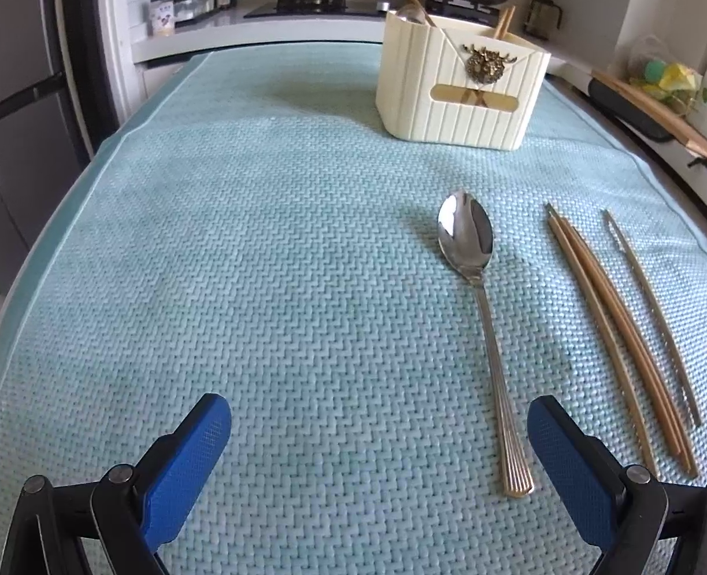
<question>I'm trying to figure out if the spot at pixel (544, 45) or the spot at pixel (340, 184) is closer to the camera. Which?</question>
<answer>spot at pixel (340, 184)</answer>
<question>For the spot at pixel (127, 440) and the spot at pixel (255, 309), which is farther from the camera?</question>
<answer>spot at pixel (255, 309)</answer>
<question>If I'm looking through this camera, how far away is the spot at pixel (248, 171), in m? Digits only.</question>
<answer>0.295</answer>
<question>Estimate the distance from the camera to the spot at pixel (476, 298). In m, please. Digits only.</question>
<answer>0.216</answer>
